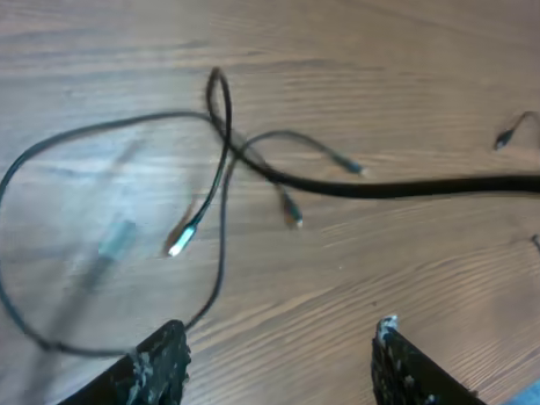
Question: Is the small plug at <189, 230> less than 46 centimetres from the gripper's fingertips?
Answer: yes

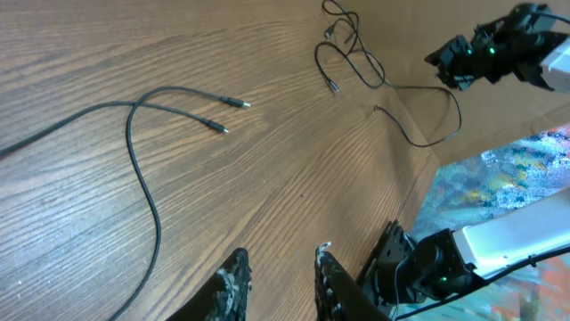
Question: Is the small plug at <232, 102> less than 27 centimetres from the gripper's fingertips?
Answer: no

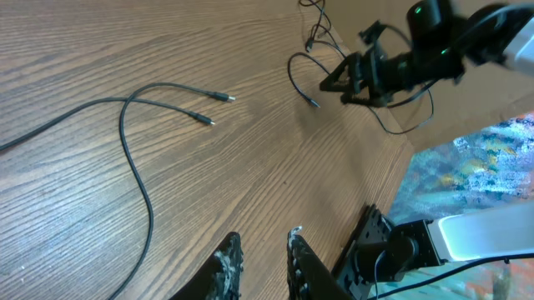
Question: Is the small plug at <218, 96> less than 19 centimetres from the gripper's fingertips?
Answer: no

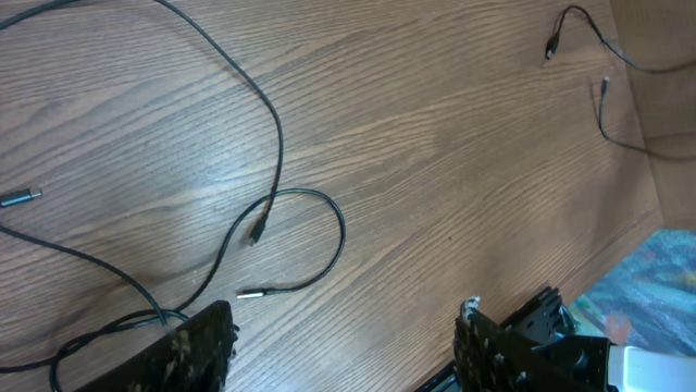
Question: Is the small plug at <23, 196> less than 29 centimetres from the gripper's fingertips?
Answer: no

